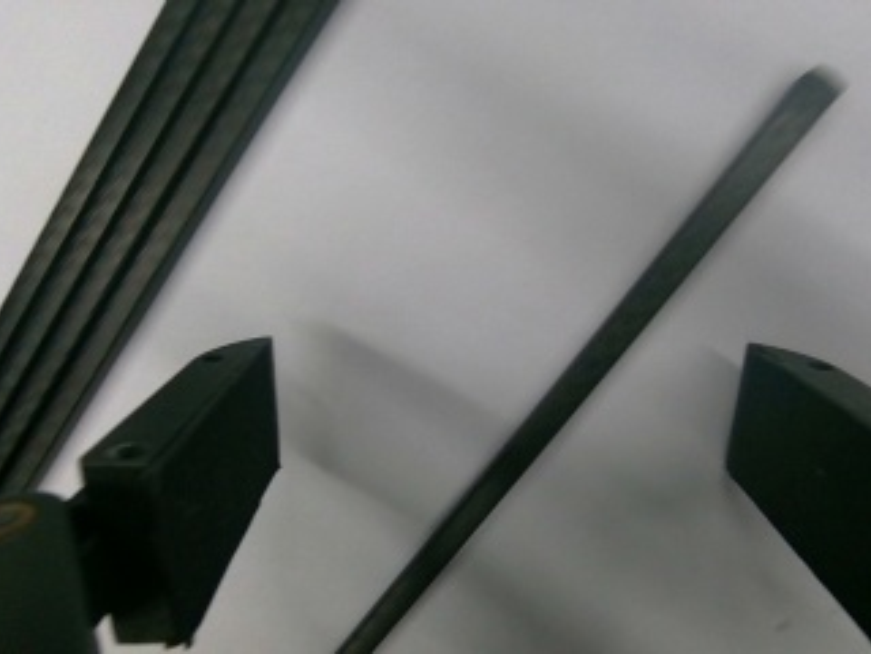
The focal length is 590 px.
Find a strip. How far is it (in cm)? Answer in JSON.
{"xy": [224, 47], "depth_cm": 10.2}
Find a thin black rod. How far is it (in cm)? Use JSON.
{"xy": [812, 91], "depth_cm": 9.7}
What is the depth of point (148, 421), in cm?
6.7
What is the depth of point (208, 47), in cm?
10.2
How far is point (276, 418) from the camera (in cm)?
10.9
